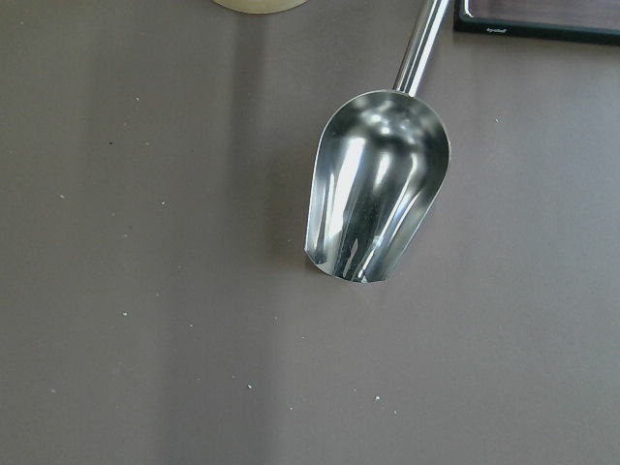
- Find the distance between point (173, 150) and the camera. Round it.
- approximately 38 centimeters
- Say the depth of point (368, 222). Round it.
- approximately 35 centimeters
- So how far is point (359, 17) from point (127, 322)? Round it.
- approximately 32 centimeters
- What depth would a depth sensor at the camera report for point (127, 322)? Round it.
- approximately 37 centimeters
